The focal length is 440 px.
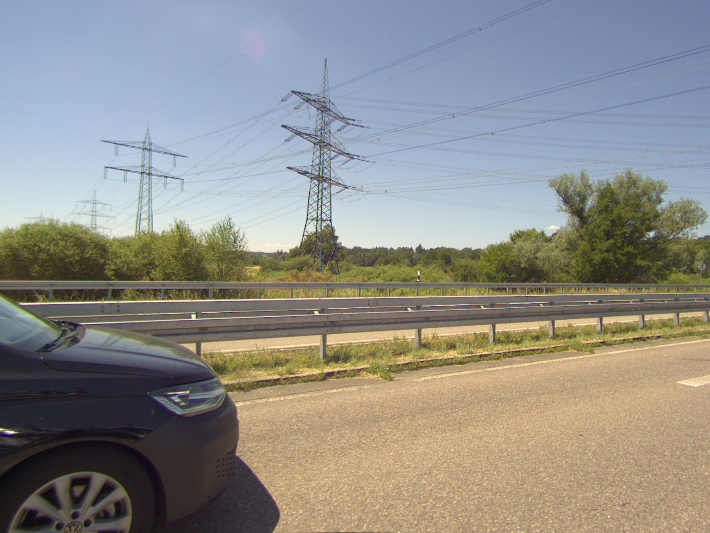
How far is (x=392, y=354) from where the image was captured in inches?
290

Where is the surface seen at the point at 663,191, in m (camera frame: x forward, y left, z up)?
(59.36, -41.81, 9.65)

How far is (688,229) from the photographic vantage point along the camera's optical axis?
2267 inches

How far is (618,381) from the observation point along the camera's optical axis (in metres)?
6.14

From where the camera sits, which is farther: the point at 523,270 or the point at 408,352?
the point at 523,270

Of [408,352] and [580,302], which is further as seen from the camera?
[580,302]

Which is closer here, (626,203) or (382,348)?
(382,348)

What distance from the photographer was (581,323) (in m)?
12.3

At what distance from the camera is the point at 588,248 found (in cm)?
5134

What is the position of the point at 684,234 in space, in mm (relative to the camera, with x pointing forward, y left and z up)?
(57470, -43281, 3988)

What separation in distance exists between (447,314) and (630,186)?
57.2 m

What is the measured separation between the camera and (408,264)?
5465cm

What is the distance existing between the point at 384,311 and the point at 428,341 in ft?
5.04

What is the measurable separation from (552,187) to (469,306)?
58212 mm

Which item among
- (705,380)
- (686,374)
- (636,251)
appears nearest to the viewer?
(705,380)

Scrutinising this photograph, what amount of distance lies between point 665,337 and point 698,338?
695 mm

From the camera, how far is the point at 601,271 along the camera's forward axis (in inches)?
2060

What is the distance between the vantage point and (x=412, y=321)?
25.1ft

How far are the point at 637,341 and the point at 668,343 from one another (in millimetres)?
602

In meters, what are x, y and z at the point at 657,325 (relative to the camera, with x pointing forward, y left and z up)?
(11.38, -7.89, -1.48)

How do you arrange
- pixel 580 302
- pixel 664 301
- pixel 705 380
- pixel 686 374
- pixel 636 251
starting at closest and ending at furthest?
pixel 705 380, pixel 686 374, pixel 580 302, pixel 664 301, pixel 636 251

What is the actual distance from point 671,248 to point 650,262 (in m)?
3.25

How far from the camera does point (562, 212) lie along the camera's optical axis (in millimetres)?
62424
